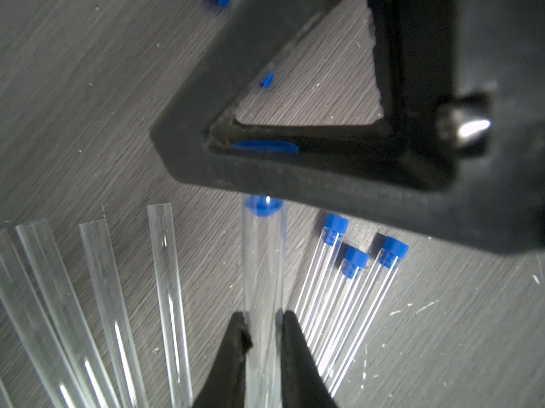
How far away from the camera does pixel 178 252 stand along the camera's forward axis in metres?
0.162

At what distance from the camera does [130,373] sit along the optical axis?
0.160 m

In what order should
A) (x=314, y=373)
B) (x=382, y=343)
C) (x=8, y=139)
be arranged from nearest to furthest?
(x=314, y=373) < (x=8, y=139) < (x=382, y=343)

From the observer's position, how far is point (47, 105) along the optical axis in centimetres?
14.3

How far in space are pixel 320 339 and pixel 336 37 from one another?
216mm

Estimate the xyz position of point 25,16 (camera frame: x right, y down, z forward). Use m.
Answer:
(-0.167, -0.119, 0.139)

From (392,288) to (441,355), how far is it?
68 millimetres

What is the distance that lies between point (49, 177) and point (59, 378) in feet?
0.438

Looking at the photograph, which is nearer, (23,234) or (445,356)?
(23,234)

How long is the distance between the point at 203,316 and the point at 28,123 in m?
0.175

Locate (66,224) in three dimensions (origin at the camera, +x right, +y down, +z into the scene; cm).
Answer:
(-14.5, 1.3, 15.0)

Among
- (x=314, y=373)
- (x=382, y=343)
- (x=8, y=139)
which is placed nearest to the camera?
(x=314, y=373)

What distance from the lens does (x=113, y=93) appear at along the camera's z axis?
0.151 m

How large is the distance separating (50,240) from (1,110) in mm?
89

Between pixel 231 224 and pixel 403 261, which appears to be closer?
pixel 231 224

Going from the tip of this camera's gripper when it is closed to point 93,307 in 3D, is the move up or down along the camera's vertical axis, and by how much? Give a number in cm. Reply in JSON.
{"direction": "down", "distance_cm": 2.1}

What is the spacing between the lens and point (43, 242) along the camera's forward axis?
147 millimetres

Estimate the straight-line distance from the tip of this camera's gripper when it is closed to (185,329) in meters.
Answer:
0.097

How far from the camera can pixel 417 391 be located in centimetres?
19.7

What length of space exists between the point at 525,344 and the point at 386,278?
0.137 m

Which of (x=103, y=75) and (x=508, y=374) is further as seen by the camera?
(x=508, y=374)

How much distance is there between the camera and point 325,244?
17.9cm

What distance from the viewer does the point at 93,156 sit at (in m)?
0.151

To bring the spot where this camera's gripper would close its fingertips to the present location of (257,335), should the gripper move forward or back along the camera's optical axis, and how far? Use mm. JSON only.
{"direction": "back", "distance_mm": 20}

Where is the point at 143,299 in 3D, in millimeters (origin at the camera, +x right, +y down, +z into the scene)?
(-94, 65, 160)

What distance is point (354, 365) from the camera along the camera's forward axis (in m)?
0.187

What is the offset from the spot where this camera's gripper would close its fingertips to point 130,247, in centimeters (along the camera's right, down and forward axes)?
(-9.5, -1.9, 6.1)
